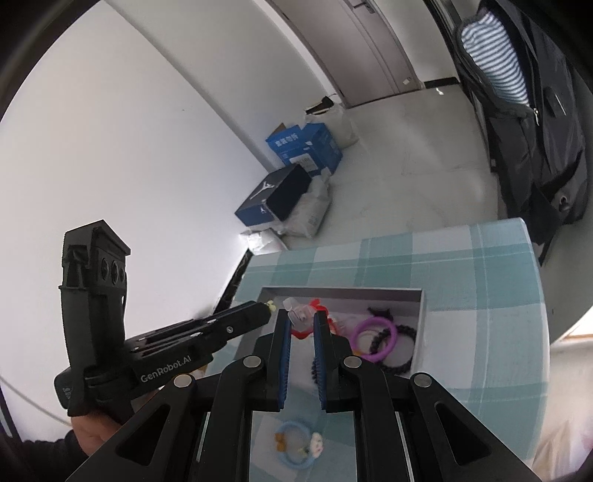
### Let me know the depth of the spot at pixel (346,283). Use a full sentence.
Seen from the camera, the spot at pixel (346,283) lies at a depth of 28.0 centimeters.

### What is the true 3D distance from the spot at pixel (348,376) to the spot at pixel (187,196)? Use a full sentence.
As the crow flies, the spot at pixel (348,376) to the spot at pixel (187,196) is 108.1 centimeters.

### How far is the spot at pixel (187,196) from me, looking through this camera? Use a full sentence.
The spot at pixel (187,196) has a depth from the camera of 94.1 centimeters.

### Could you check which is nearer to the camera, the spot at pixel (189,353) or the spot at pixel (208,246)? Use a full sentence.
Of the spot at pixel (208,246) and the spot at pixel (189,353), the one nearer the lens is the spot at pixel (189,353).

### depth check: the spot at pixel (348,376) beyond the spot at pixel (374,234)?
No

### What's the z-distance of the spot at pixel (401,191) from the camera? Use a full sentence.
The camera sees the spot at pixel (401,191) at a depth of 93.0 centimeters.

